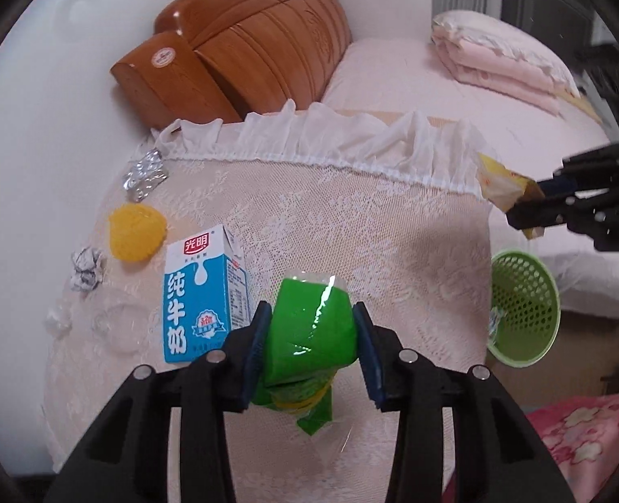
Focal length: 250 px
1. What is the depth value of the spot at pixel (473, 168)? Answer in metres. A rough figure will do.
Approximately 0.21 metres.
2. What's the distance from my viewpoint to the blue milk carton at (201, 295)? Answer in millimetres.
166 millimetres.
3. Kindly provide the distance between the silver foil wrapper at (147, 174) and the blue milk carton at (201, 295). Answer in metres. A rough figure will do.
About 0.25 metres apart.
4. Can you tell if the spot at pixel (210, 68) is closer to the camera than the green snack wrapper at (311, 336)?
No
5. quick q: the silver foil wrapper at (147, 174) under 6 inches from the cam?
No
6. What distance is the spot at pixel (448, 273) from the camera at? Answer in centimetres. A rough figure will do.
Its depth is about 17 centimetres.
